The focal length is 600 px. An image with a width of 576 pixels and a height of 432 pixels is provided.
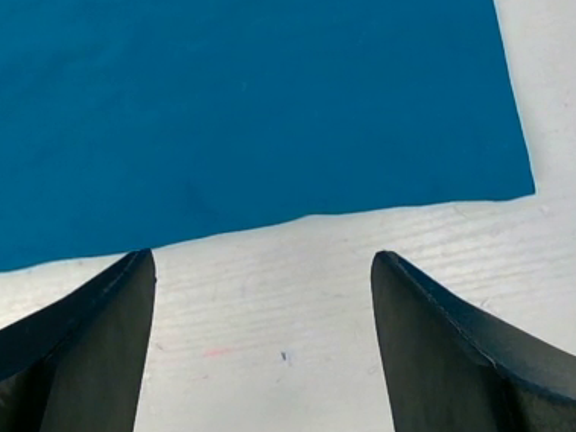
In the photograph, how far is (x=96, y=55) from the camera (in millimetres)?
272

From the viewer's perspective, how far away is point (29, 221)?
0.287 meters

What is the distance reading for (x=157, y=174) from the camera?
28.0cm

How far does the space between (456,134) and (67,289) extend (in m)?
0.202

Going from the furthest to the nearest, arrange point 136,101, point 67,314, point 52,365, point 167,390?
point 167,390
point 136,101
point 67,314
point 52,365

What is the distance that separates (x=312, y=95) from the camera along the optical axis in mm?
270

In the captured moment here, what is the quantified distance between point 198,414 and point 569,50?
0.805ft

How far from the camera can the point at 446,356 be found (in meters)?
0.091

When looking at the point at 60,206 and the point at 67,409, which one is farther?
the point at 60,206

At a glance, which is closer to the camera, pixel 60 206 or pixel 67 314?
pixel 67 314

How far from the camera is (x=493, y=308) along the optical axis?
0.286 meters

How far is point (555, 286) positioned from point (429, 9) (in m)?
0.140

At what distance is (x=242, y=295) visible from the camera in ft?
0.957

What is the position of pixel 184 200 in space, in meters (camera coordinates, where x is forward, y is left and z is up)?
(0.281, 0.049, 0.008)

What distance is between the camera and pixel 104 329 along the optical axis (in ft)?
0.341

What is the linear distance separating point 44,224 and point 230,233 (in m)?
0.091

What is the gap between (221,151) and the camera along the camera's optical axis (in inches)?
10.88

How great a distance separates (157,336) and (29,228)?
0.082 metres

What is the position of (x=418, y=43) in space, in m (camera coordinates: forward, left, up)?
(0.265, -0.058, 0.077)

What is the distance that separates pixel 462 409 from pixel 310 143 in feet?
0.656

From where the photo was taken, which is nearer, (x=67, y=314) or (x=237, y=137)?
(x=67, y=314)

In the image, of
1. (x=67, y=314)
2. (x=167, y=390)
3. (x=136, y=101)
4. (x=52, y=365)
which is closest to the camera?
(x=52, y=365)

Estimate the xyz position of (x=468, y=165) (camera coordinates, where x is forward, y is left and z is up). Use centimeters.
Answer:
(27.3, -8.2, 2.3)
